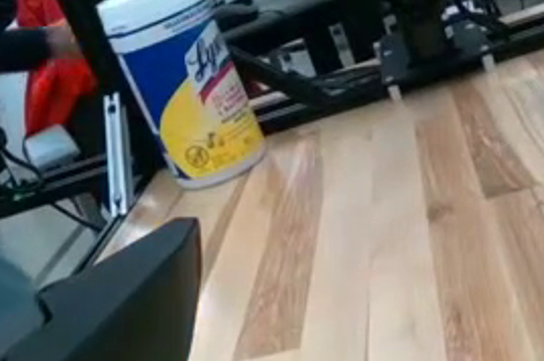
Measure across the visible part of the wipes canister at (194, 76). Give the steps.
Actual size ~ 10.3 cm
Edges: (138, 102), (230, 60)
Size in the image = sqrt((230 - 138)**2 + (102 - 60)**2) = 101 px
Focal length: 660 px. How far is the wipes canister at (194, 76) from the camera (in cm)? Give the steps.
Distance from the camera = focal length * actual size / size in the image = 660 * 10.3 / 101 = 67.3 cm
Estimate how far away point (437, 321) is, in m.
0.373
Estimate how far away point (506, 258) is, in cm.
40.4
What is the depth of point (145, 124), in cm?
77.9
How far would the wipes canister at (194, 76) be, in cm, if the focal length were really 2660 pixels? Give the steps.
Distance from the camera = focal length * actual size / size in the image = 2660 * 10.3 / 101 = 271.3 cm
